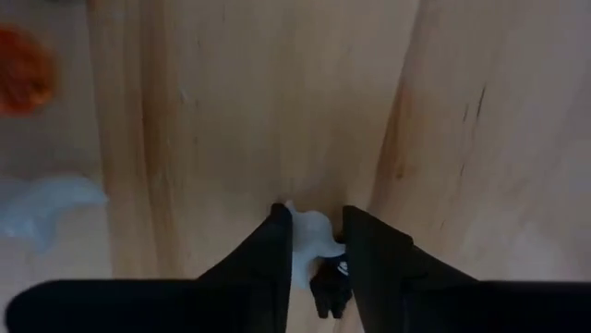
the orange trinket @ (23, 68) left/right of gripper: left
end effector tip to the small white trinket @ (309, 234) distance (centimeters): 0.8
